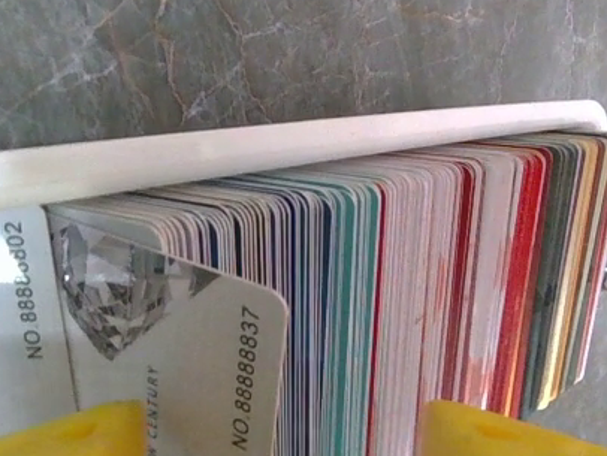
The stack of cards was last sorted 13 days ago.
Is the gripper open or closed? The gripper is open, with a gap between its two fingers.
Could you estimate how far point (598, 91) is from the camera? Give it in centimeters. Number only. 26.0
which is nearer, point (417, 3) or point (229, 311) point (229, 311)
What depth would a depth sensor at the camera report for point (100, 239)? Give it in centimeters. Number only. 8.1
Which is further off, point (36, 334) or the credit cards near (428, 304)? credit cards near (428, 304)
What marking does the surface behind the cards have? It has pale, vein-like lines running across it, like marble.
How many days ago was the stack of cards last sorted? 13 days ago
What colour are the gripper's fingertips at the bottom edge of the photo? Yellow
